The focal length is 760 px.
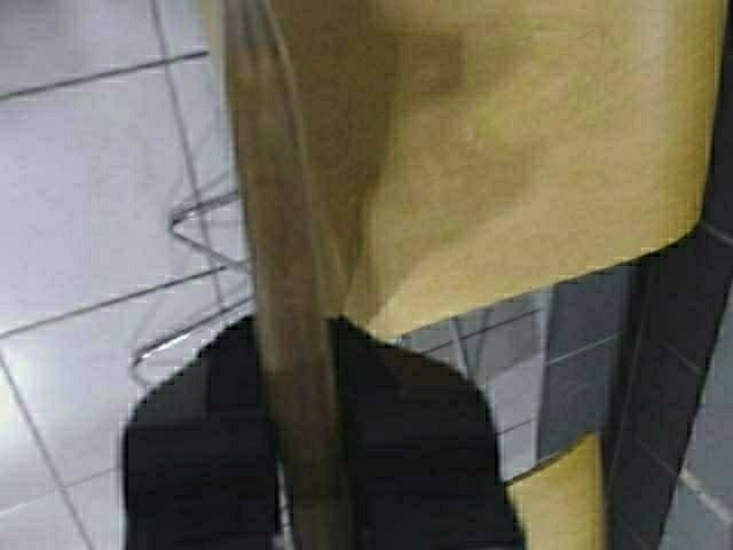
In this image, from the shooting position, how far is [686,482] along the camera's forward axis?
1.393 metres

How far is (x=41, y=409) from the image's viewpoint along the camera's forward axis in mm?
894

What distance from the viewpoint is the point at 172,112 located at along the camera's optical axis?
0.800 metres

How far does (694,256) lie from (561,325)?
9.52 inches

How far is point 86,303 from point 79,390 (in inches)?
4.64

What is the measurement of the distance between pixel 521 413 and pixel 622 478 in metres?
0.364

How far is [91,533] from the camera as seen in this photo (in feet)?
3.296

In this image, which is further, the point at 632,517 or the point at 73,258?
the point at 632,517

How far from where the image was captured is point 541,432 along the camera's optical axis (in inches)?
53.52

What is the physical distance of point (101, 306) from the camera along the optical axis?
867mm

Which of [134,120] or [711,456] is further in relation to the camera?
[711,456]

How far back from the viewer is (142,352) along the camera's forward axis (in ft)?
3.019

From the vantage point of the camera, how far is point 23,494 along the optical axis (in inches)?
36.83

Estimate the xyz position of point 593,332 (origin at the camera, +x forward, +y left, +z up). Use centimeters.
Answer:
(128.3, -38.4, -6.0)

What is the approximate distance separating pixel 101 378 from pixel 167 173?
267 mm

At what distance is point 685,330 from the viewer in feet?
4.141

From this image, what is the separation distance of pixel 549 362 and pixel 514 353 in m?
0.087

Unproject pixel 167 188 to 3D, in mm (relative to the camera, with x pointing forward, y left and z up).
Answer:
(836, 218, 120)

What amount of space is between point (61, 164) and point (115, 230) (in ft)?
0.304

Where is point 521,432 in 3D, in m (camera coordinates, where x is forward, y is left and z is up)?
(1.325, -0.270, -0.236)
